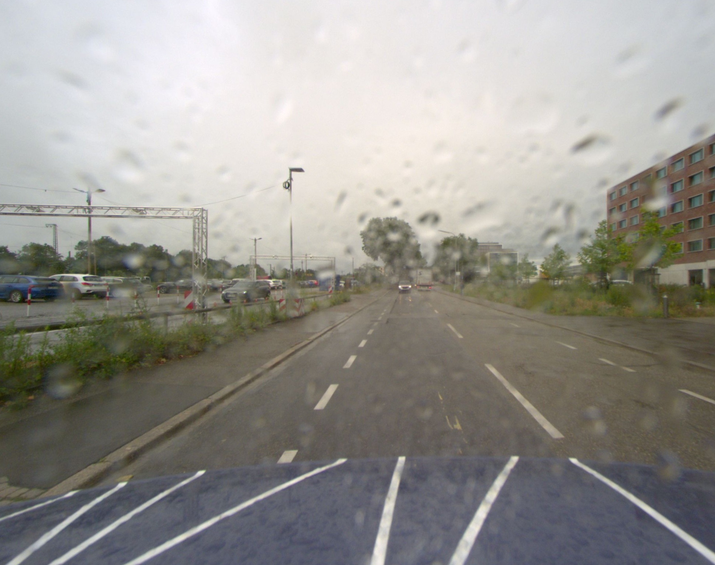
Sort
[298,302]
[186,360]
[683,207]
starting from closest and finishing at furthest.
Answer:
[186,360]
[298,302]
[683,207]

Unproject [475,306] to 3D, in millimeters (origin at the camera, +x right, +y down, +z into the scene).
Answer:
(6823, 1403, 18295)

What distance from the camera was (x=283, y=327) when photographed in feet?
42.4

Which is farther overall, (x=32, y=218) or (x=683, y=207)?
(x=683, y=207)

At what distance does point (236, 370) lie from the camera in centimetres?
683

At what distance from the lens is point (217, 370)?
22.2 ft

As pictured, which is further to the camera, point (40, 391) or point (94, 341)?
point (94, 341)

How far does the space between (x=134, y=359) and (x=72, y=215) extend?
6542 mm

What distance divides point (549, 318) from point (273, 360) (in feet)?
35.7

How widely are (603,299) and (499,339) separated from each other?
12.3 meters

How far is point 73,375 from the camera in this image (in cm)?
548

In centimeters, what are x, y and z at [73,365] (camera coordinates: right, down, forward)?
(-390, 118, 529)

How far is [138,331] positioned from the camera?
726cm

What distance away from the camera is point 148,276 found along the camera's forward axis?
65.9m

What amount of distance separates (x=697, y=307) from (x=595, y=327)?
6.35 meters

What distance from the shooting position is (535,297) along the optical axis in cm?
1817

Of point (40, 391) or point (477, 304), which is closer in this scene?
point (40, 391)

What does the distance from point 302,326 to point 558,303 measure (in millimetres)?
12396

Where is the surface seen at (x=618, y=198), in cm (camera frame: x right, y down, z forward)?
(4939, -1576, 5695)

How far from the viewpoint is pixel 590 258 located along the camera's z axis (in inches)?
956

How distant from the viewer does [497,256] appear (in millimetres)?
62595

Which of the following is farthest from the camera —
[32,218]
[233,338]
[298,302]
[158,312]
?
[158,312]

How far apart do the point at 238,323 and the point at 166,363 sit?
335cm
